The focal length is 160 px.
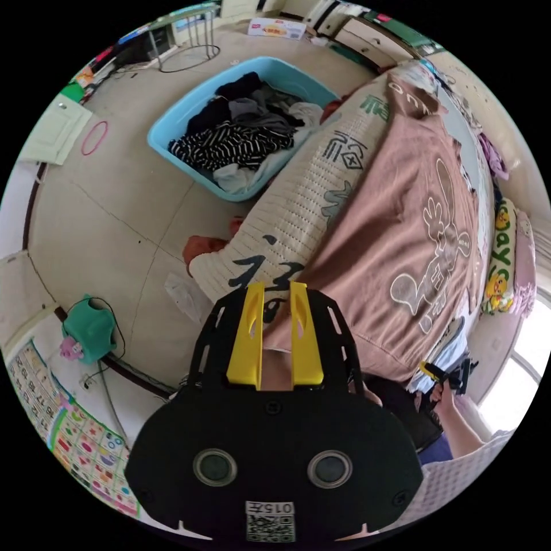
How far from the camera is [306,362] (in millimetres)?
67

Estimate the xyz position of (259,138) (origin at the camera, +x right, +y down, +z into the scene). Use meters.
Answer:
(-0.052, -0.415, 0.361)

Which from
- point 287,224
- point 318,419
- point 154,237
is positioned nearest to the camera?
point 318,419

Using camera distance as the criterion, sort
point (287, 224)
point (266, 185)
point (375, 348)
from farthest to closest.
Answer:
point (266, 185) → point (375, 348) → point (287, 224)

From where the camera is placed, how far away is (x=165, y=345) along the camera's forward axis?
0.694 meters

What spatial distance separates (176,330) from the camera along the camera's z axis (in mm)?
684

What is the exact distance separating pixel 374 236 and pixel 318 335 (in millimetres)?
181

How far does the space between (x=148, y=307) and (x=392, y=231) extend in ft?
3.060

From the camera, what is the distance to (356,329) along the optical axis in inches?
8.56

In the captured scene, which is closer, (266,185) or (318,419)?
(318,419)

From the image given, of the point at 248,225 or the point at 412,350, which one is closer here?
the point at 248,225

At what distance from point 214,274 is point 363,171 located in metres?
0.259

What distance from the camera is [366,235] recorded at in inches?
7.41

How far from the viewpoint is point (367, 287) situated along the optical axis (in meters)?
0.204

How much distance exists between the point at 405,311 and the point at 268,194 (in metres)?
0.313

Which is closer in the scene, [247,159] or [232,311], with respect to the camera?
[232,311]

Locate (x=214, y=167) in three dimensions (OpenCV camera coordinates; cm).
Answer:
(-18.8, -33.8, 39.4)

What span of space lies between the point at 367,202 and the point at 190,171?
38.4 cm

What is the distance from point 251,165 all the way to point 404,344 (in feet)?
2.002

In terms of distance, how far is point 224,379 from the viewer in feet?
0.198

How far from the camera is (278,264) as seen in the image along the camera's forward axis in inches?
7.40

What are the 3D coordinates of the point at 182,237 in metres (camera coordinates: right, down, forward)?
(-0.392, -0.174, 0.582)

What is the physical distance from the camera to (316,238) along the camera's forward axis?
18.5 centimetres
